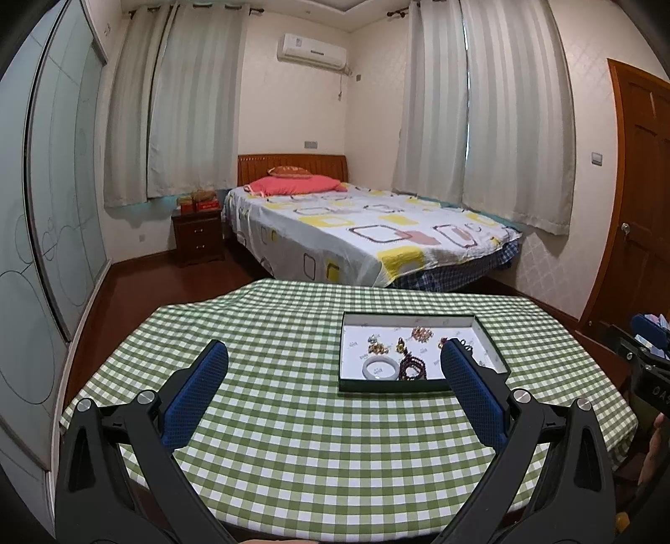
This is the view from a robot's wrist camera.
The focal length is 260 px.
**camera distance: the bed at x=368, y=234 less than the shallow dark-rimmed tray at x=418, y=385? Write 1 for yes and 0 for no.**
0

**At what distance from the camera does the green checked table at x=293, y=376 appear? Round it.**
43 centimetres.

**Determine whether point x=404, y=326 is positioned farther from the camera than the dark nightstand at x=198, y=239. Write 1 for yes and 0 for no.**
0

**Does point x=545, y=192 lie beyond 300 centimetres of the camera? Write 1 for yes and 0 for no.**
0

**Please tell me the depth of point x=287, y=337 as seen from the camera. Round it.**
54 centimetres.

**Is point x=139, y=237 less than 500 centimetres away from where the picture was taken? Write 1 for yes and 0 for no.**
1

